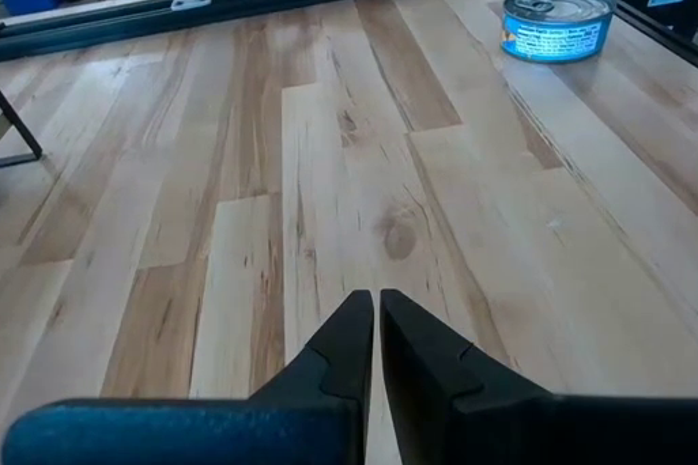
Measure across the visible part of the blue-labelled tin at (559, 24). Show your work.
Real size ~ 7.9 cm
Edges: (504, 24), (608, 24)
Size in the image = 608 - 504 = 104 px
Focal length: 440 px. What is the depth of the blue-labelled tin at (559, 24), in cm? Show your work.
Depth = focal length * real size / size in the image = 440 * 7.9 / 104 = 33.4 cm
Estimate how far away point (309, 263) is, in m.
0.24
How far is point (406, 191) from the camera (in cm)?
27.4
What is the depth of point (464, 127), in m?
0.31
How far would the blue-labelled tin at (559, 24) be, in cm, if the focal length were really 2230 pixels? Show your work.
Depth = focal length * real size / size in the image = 2230 * 7.9 / 104 = 169.4 cm
